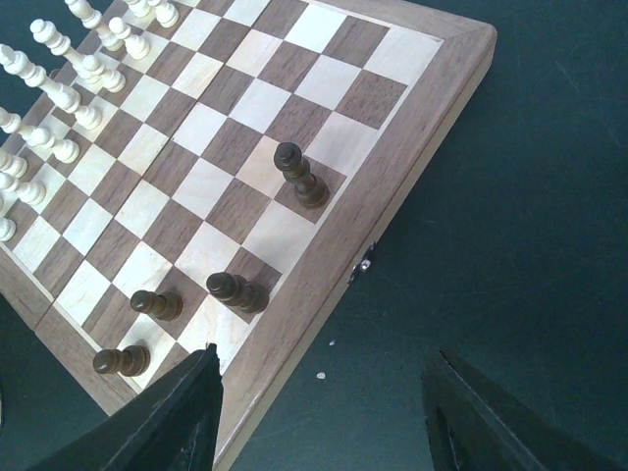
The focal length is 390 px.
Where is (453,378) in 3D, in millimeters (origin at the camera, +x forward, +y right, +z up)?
(74, 28, -27)

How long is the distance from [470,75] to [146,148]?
20.0cm

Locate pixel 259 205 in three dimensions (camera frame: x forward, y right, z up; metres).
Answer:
(0.213, -0.028, 0.017)

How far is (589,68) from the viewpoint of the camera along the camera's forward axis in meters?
0.21

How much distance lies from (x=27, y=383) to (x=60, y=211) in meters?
0.12

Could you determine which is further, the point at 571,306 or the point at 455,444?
the point at 571,306

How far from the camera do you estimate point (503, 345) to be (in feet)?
0.59

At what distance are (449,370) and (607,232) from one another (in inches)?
6.27

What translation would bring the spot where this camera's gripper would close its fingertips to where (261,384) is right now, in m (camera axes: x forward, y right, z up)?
(0.089, -0.026, -0.038)

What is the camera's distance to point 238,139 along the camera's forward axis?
9.07 inches

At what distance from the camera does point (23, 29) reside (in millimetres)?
382

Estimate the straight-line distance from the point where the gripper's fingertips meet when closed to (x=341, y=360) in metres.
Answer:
0.11

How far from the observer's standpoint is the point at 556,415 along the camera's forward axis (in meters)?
0.17

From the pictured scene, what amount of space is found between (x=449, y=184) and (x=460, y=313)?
0.07 meters

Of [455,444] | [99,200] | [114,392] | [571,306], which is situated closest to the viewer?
[455,444]

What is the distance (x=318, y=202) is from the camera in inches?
7.83

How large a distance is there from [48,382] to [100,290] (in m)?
0.08

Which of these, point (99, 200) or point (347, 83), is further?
point (99, 200)

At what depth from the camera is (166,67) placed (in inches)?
10.54

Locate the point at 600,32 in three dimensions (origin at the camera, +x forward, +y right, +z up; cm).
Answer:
(21.2, 16.1, 11.3)

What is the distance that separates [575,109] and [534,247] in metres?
0.08

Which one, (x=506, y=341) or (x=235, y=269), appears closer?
(x=506, y=341)

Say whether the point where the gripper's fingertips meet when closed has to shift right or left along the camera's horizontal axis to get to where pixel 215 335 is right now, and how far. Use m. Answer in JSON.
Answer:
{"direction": "left", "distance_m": 0.052}

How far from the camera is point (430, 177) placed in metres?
0.21

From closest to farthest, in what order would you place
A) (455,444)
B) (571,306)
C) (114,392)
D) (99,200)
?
(455,444), (571,306), (114,392), (99,200)

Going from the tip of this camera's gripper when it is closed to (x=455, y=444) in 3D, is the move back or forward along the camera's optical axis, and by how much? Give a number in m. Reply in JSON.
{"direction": "back", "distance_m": 0.017}

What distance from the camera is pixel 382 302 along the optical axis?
0.20 metres
